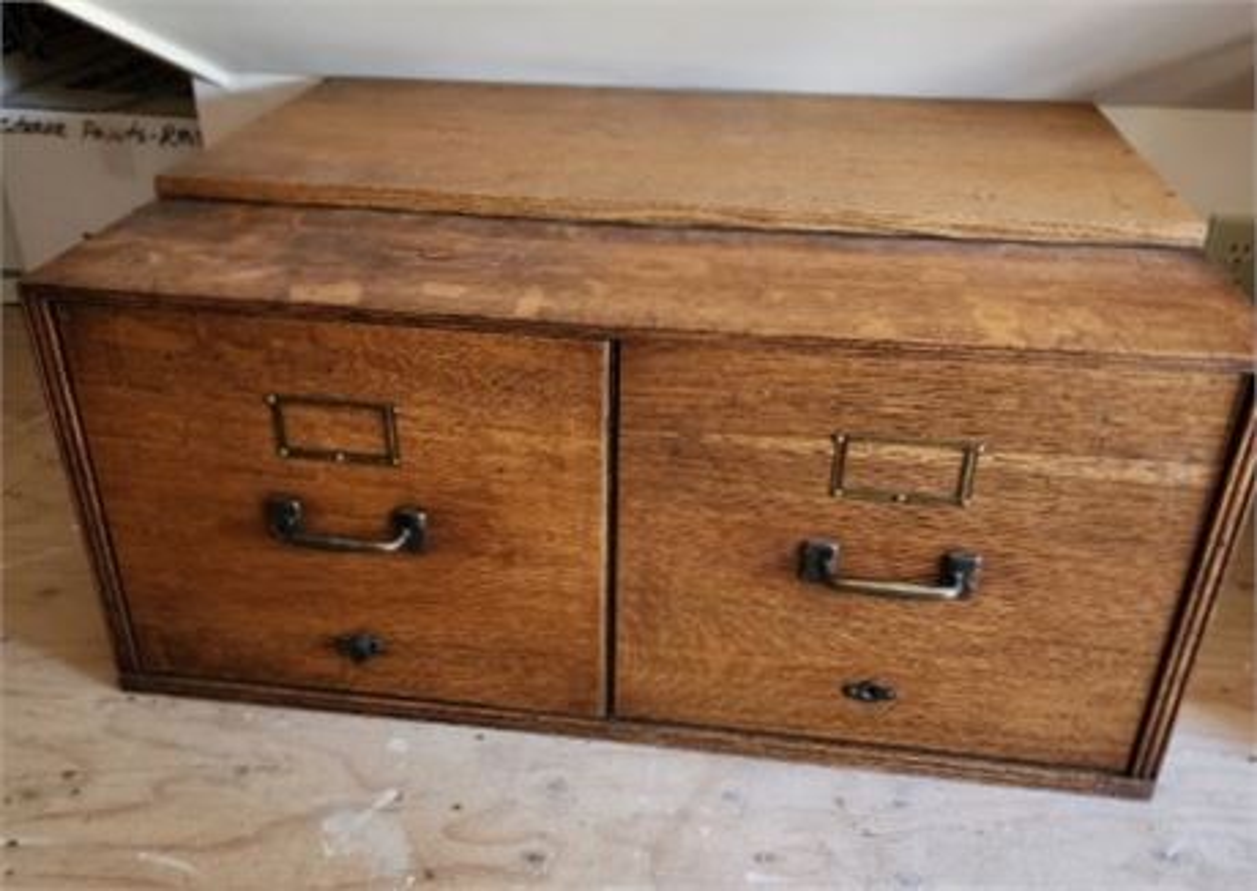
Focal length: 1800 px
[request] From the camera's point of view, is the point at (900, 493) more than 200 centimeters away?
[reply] No.
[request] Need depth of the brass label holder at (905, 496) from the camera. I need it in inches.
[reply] 46.5 inches.
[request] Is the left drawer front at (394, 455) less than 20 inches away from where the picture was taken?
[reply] No.
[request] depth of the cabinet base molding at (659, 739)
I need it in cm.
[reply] 131.6 centimeters.
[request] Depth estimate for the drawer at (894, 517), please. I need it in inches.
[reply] 46.9 inches.
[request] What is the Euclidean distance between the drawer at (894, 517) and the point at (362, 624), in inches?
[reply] 15.6 inches.
